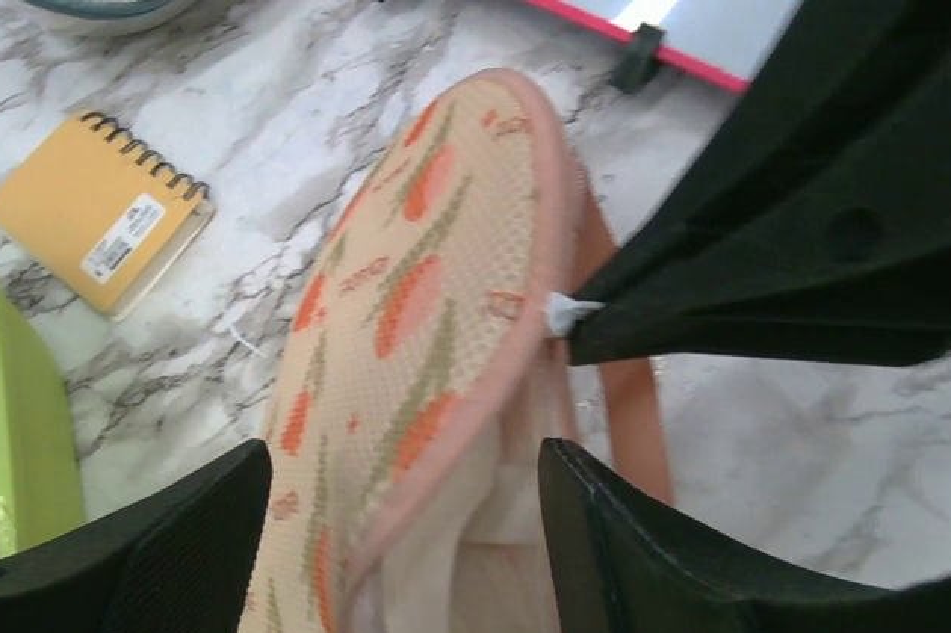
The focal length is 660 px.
To slide the spiral notebook toward the centre of the photo, which side of it should you push on, right or left?
Answer:
Left
After exchanging the two side halves of this picture, would the right half contain the spiral notebook?
Answer:
Yes
